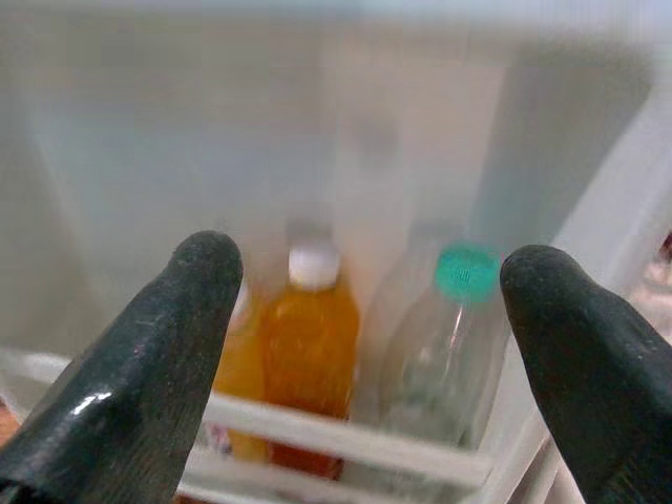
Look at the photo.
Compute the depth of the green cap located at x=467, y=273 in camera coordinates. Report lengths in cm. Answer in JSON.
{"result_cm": 21}
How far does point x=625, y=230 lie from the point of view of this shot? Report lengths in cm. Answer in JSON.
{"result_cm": 13}
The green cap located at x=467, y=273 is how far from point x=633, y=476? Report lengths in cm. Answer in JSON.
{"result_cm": 15}
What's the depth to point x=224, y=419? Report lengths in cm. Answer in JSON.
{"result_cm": 26}
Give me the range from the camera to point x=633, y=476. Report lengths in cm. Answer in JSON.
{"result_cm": 6}
